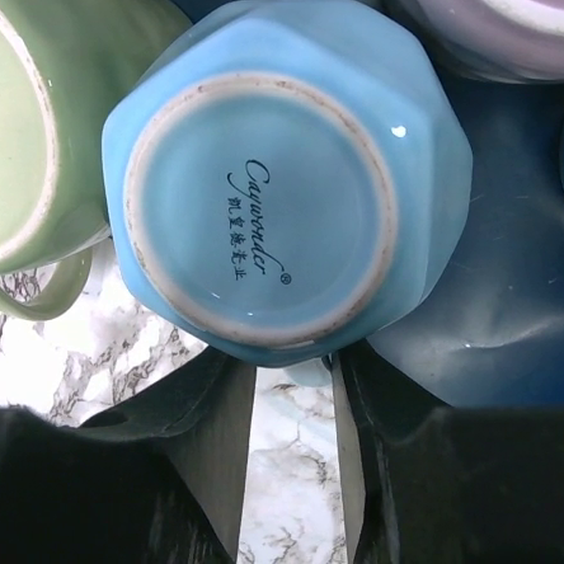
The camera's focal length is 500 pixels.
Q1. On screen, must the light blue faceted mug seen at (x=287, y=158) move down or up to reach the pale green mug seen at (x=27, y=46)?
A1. up

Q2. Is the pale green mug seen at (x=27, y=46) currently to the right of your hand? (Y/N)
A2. N

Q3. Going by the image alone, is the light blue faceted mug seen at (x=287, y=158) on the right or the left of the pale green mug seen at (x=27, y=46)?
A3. right

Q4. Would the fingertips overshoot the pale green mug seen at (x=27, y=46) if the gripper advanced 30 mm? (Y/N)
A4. Y

